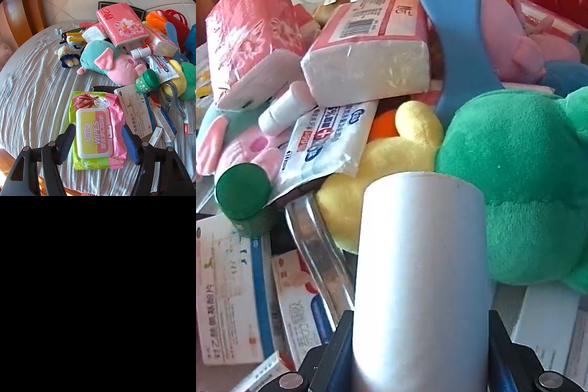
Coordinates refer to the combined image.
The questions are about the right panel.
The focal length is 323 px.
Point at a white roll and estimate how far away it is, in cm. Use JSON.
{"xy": [422, 296], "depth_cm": 8.8}
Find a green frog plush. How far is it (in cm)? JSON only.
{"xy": [521, 186], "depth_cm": 15.4}
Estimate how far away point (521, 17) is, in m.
0.25
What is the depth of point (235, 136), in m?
0.25
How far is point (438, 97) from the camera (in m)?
0.22
